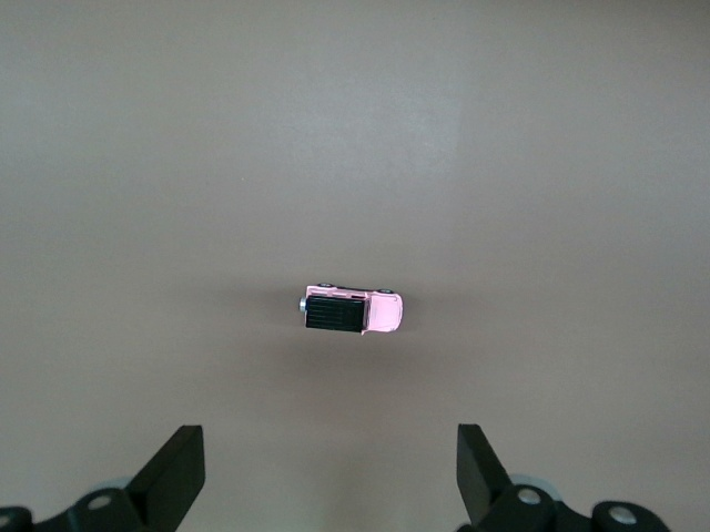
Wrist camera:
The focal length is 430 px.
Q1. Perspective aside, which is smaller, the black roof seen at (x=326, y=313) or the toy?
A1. the black roof

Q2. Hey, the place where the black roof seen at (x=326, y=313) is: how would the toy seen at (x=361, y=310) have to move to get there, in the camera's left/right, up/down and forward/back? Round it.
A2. 4 centimeters left, 0 centimeters down, 0 centimeters forward

